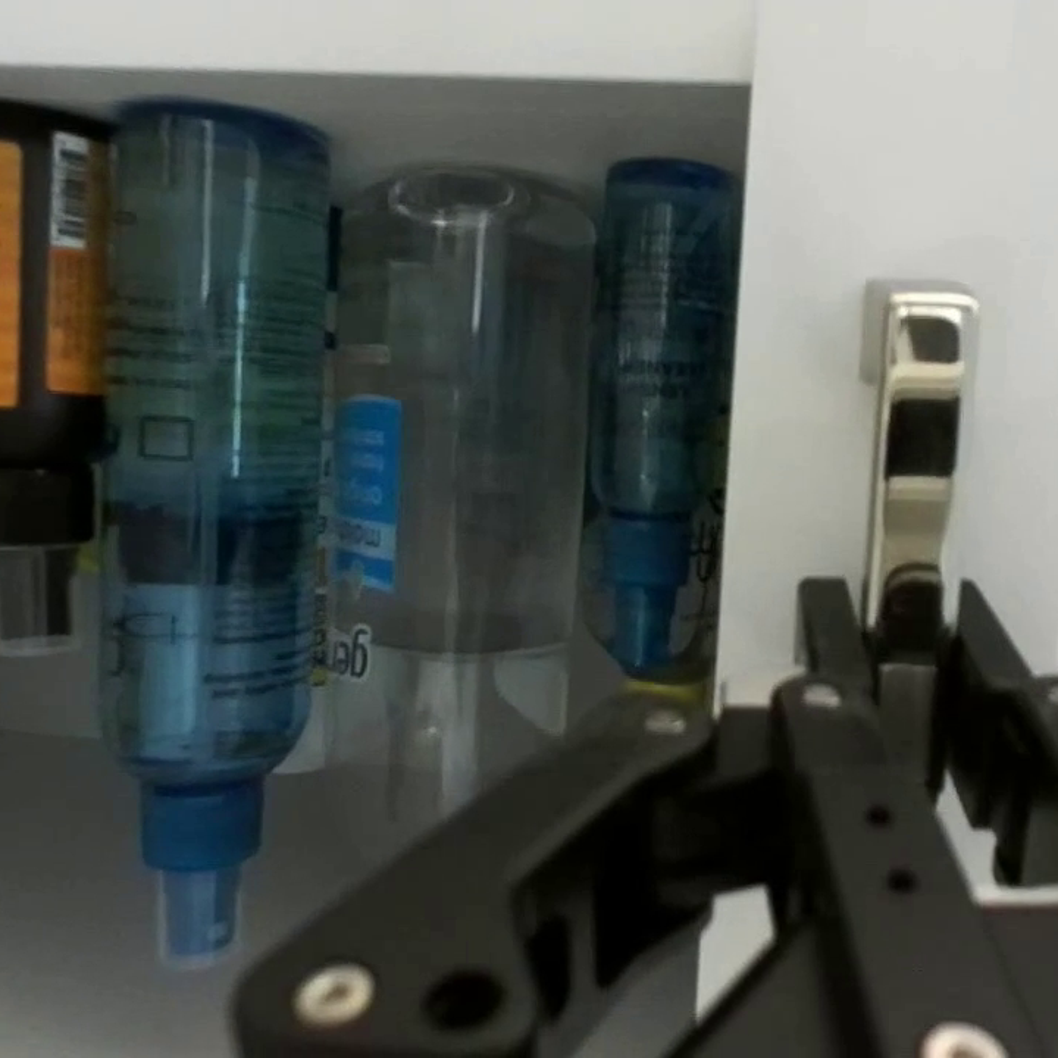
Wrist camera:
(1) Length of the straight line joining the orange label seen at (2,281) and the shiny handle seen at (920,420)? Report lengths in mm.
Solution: 201 mm.
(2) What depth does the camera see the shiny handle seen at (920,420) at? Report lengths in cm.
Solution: 15.5 cm.
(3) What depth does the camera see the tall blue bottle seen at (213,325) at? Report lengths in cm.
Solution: 24.1 cm.
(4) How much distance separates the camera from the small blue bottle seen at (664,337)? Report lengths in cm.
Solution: 26.2 cm.
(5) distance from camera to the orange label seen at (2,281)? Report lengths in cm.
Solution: 23.3 cm.
